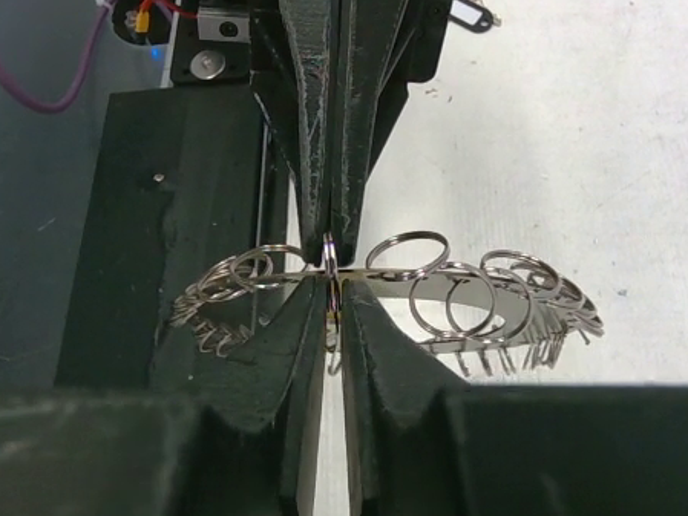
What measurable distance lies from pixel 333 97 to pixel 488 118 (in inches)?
13.01

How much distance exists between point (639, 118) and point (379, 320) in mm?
388

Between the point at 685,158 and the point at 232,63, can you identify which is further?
the point at 232,63

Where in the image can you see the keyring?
(471,290)

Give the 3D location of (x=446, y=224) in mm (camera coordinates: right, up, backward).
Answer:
(71, 24, -416)

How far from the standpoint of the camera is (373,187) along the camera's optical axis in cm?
43.5

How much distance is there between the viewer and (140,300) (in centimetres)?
42.7

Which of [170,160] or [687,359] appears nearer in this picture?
[687,359]

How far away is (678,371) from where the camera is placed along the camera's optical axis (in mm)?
362

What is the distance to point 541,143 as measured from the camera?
0.428 meters

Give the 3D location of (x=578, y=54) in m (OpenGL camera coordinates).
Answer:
(0.179, 0.156, -0.449)

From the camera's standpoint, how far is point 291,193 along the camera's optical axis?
0.444 meters

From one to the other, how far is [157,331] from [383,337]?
343 millimetres

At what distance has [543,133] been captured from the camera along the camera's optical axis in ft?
1.411

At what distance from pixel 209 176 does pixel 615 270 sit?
0.961ft

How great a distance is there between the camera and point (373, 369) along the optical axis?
0.090 m

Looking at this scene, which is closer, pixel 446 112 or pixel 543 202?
pixel 543 202

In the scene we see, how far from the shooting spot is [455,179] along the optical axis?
16.82 inches
